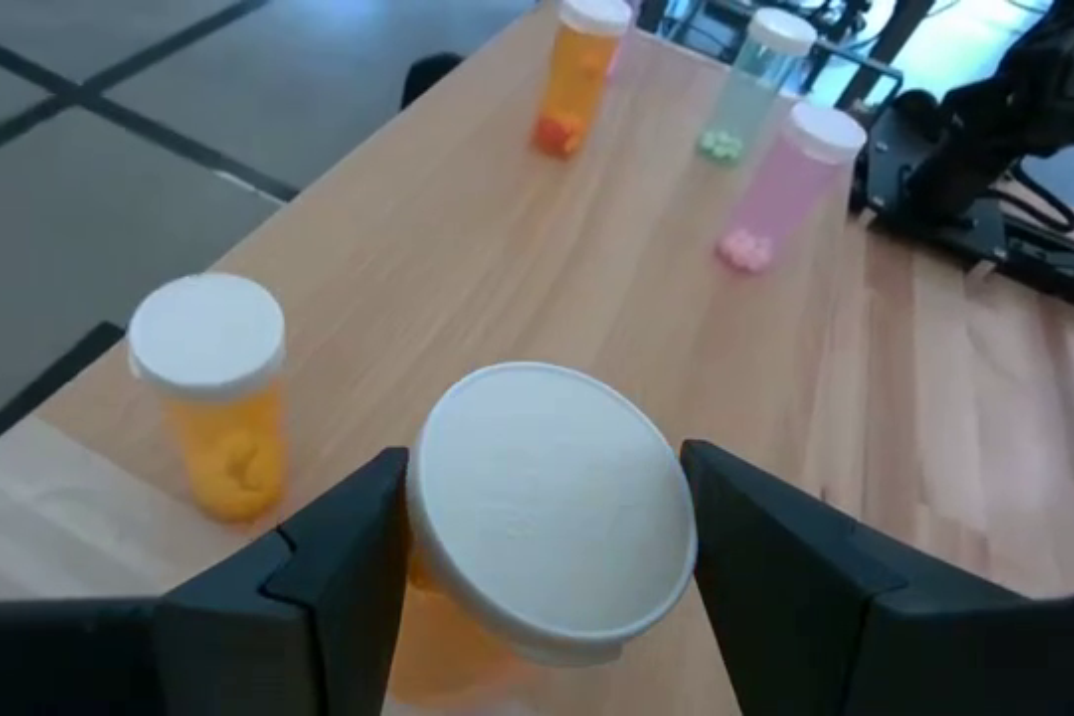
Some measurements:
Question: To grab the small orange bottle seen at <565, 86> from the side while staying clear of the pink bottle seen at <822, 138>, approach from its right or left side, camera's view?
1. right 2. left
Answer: 2. left

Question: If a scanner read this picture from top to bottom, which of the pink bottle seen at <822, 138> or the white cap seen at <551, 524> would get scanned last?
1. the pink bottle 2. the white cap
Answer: 2. the white cap

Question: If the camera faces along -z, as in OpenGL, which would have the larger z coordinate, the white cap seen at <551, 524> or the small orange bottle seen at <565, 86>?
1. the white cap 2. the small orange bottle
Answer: 1. the white cap

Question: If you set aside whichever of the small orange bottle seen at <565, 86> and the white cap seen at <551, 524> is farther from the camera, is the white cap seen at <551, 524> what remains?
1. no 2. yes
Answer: 2. yes

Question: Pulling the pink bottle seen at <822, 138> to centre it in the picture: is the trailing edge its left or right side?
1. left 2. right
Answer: 2. right

